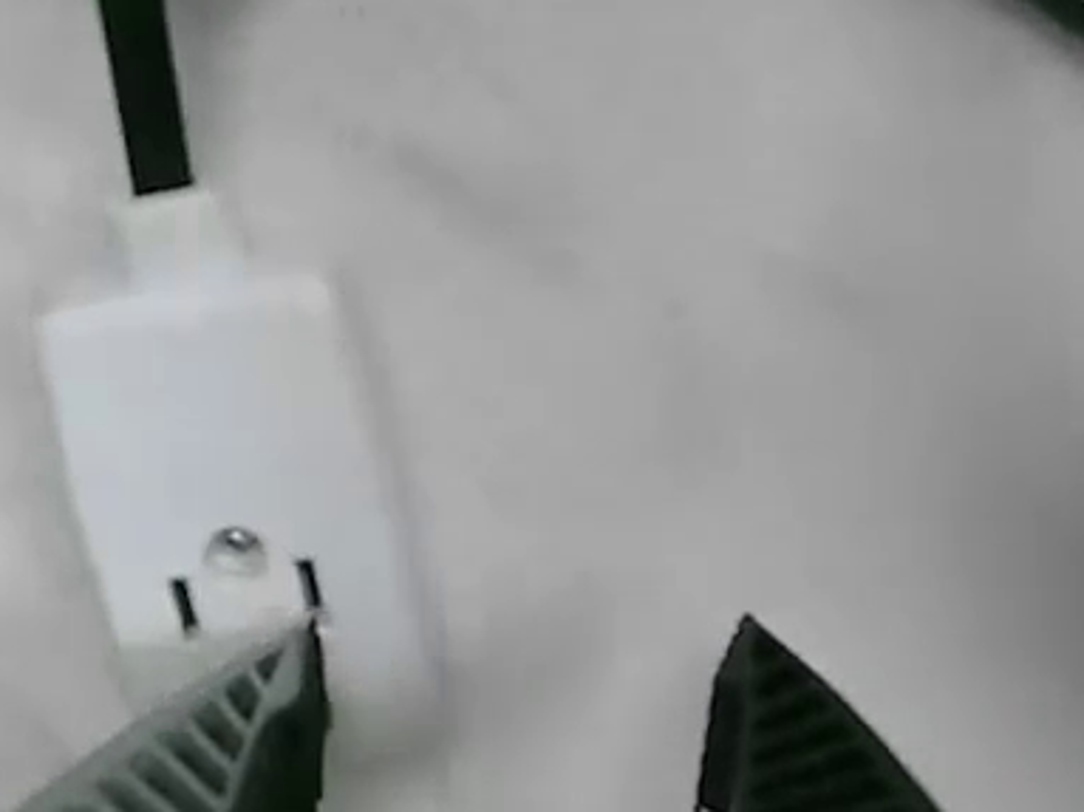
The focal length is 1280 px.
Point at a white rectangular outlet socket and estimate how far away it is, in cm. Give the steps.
Pixel: (210, 403)
Edge pixels: (91, 565), (391, 484)
Size in the image = sqrt((391 - 91)^2 + (565 - 484)^2) = 311 px
Actual size ≈ 3.0 cm
Distance from the camera = focal length * actual size / size in the image = 1280 * 3.0 / 311 = 12.3 cm
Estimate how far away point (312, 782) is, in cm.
12.2
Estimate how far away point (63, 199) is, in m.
0.114
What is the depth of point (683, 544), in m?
0.131
